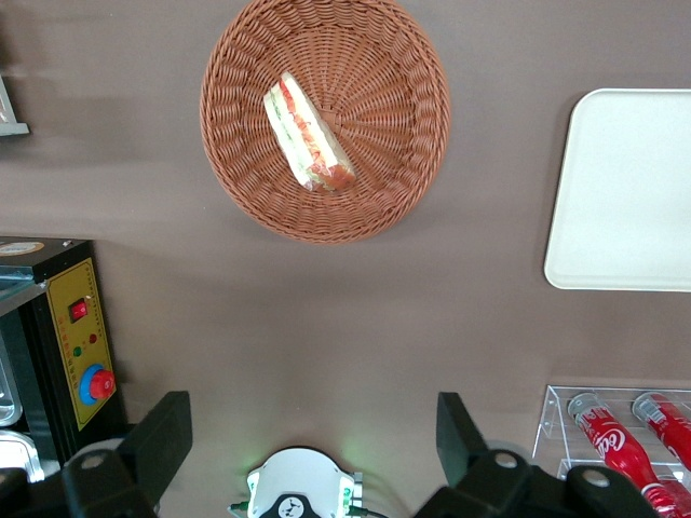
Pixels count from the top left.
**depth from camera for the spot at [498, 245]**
58.6 cm

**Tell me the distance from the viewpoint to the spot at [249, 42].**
48.2 cm

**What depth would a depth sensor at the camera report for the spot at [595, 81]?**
51.0 cm

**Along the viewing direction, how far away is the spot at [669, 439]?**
59.4 cm

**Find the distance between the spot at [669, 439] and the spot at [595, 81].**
50.6 cm

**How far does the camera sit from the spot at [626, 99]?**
51.4 cm

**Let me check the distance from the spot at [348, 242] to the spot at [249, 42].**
26.1 cm

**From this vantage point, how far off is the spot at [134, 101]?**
53.9 cm

